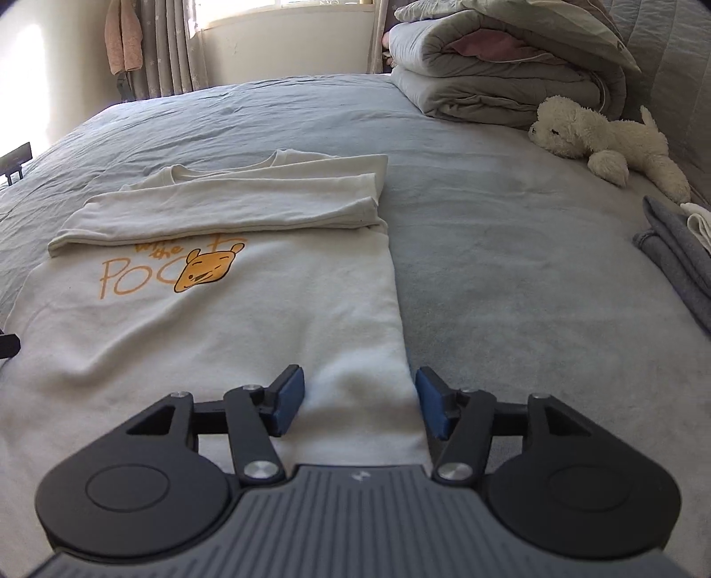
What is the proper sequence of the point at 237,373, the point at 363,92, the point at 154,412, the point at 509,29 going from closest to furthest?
the point at 154,412, the point at 237,373, the point at 509,29, the point at 363,92

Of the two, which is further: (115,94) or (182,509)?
(115,94)

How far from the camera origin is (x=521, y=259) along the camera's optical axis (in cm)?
23.8

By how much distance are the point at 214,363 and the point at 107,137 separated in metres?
0.993

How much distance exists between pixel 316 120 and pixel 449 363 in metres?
0.524

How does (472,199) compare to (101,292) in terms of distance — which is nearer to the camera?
(101,292)

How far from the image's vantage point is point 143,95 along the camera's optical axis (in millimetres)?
1821

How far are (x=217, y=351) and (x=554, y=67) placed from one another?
783 millimetres

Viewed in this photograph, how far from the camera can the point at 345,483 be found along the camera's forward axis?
5.3 cm

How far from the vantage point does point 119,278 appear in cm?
21.2

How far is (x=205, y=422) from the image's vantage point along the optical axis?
0.081 m

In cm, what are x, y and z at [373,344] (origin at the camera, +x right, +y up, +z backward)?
(0.7, -2.5, -16.6)

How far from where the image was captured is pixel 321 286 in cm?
20.5

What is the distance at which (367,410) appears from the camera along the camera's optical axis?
0.139 m

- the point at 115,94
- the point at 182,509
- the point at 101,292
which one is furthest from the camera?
the point at 115,94

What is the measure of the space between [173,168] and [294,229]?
0.232 meters

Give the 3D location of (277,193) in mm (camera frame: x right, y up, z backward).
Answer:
(-75, 95, -291)

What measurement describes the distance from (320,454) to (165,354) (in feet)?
0.336

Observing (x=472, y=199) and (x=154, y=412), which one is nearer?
(x=154, y=412)

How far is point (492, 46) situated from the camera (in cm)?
46.0

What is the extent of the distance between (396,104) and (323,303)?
2.208ft

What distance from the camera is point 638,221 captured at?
29.9 centimetres

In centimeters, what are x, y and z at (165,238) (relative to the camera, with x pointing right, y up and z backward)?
(-16.4, 4.8, -24.6)
